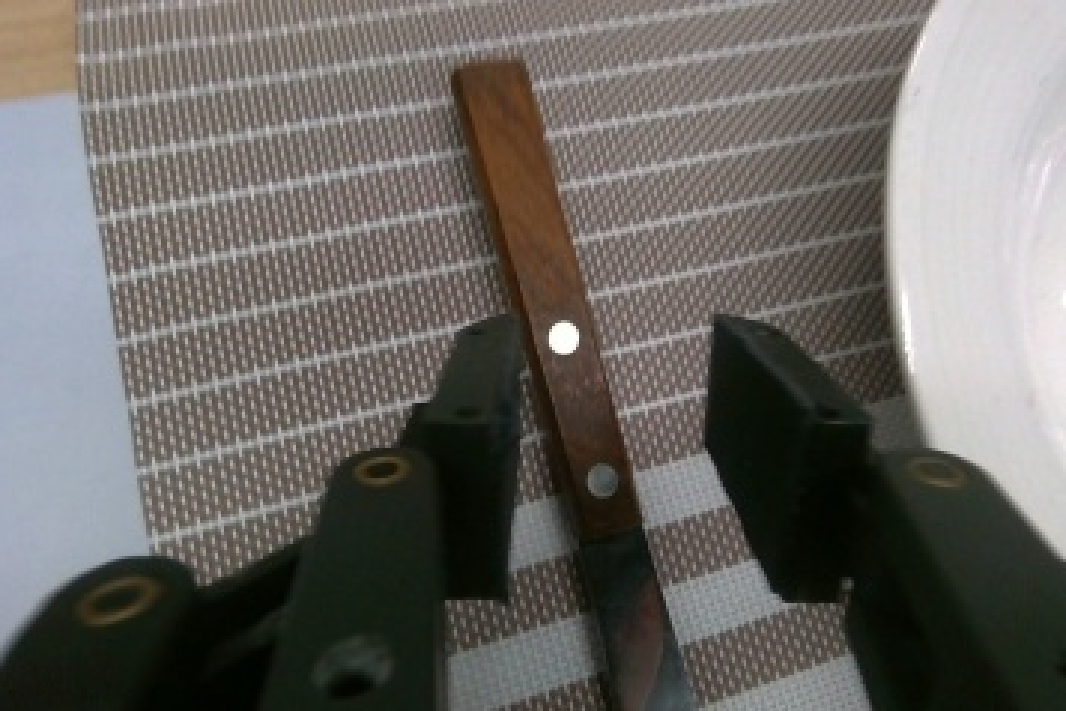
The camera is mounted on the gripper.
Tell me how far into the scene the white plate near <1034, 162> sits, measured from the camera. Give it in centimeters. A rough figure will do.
about 13 cm
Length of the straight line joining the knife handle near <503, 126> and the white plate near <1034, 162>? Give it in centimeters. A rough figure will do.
about 11 cm
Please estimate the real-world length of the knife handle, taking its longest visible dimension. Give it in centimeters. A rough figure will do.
about 10 cm
